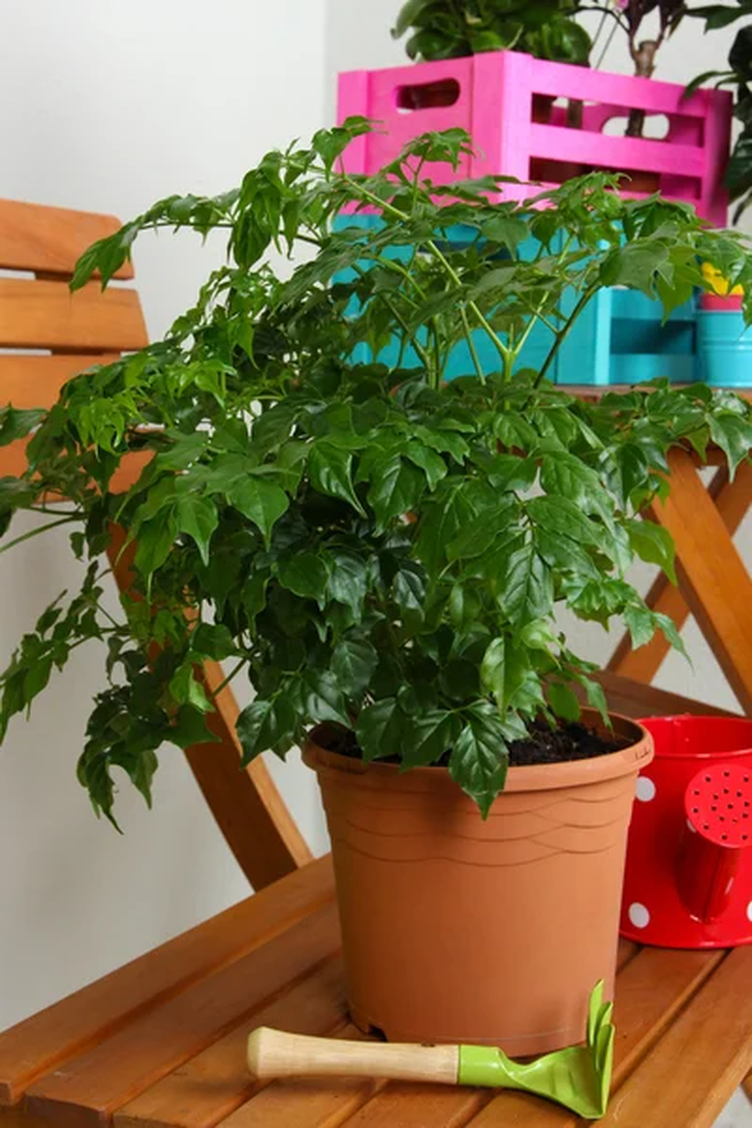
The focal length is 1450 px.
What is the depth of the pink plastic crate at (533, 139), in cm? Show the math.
Opposite edges: (335, 100), (728, 154)
Actual size ≈ 38.4 cm
Apparent size = sqrt((728 - 335)^2 + (154 - 100)^2) = 397 px
Depth = focal length * actual size / apparent size = 1450 * 38.4 / 397 = 140.3 cm
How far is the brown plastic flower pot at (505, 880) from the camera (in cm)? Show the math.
Opposite edges: (301, 752), (654, 752)
Actual size ≈ 19.8 cm
Apparent size = 654 - 301 = 353 px
Depth = focal length * actual size / apparent size = 1450 * 19.8 / 353 = 81.3 cm
